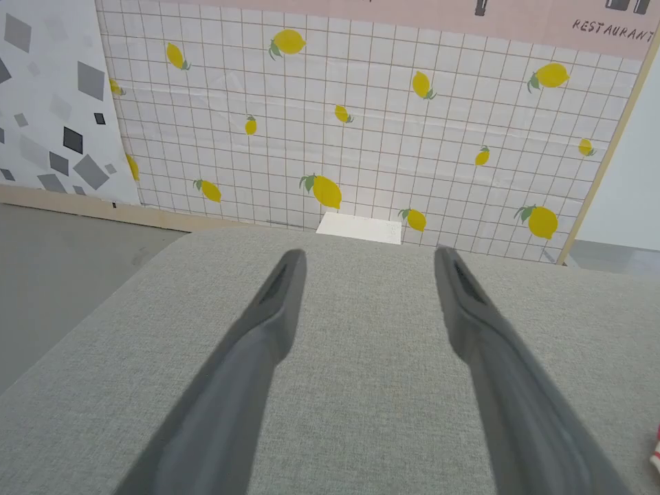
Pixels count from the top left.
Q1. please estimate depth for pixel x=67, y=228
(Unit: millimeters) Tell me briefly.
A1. The camera is 1137 mm from pixel x=67, y=228.

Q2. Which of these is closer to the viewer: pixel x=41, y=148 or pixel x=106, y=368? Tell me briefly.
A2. Pixel x=106, y=368 is closer to the camera.

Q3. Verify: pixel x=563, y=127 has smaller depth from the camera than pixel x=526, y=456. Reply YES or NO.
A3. NO.

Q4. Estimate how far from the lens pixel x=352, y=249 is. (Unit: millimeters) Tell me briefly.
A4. 420 mm from the camera.

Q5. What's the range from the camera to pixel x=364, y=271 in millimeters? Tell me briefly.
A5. It's about 376 mm away.

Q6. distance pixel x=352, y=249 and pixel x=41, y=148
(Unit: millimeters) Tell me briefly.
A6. roughly 1140 mm

